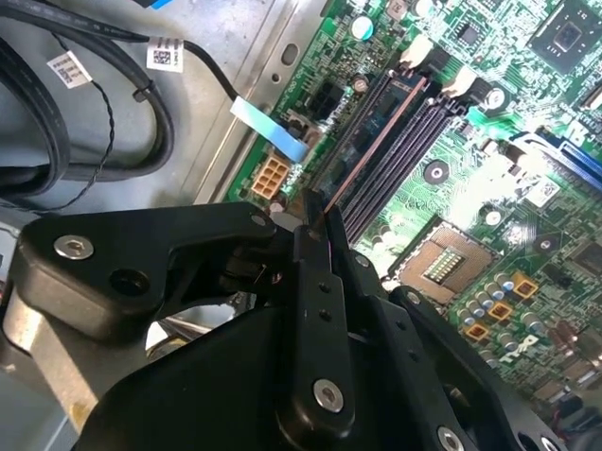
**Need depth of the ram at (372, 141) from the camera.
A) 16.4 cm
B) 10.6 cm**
A) 16.4 cm

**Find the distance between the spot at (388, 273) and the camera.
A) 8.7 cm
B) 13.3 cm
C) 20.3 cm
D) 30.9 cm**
C) 20.3 cm

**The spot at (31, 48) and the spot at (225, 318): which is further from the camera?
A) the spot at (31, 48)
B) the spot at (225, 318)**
B) the spot at (225, 318)

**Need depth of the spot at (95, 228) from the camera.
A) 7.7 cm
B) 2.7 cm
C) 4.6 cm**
A) 7.7 cm

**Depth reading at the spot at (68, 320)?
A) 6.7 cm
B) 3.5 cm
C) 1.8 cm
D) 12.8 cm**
A) 6.7 cm

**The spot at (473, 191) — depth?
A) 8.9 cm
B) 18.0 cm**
B) 18.0 cm

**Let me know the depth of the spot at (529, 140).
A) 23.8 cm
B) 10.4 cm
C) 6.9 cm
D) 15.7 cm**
D) 15.7 cm

